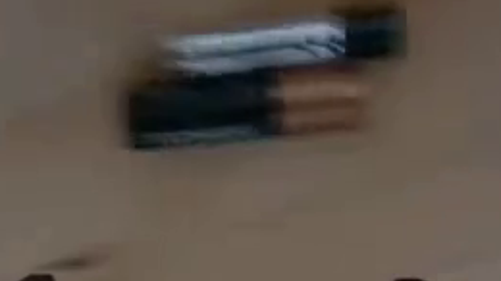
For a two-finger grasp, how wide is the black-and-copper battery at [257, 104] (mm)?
About 14 millimetres across.
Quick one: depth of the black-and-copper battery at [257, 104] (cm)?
About 13.1 centimetres.
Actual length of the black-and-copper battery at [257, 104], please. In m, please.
About 0.051 metres, I think.
